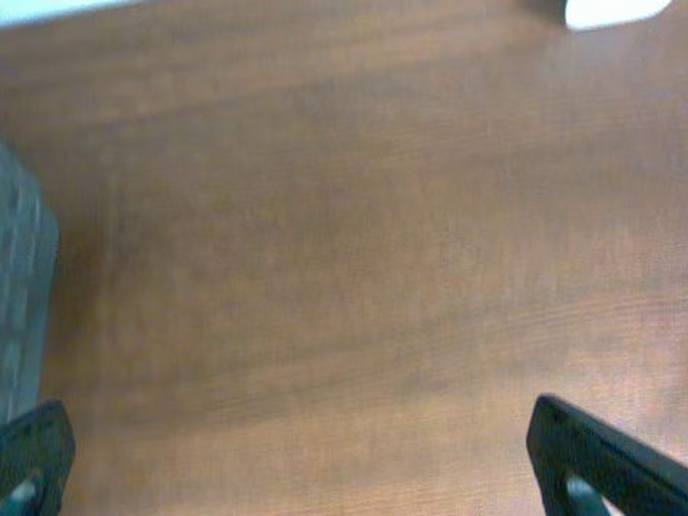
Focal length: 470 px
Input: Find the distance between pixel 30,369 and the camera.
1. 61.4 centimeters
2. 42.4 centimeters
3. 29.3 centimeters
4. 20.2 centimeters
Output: 3.
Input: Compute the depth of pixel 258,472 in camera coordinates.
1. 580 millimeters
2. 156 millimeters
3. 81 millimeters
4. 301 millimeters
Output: 4.
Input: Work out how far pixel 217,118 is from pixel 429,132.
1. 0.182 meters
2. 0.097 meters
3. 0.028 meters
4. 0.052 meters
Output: 1.
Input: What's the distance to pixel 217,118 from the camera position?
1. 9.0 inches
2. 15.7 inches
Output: 2.
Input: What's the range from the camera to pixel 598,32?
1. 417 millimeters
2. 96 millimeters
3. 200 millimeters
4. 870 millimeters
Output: 1.
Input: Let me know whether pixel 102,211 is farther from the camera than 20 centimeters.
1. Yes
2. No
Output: 1.
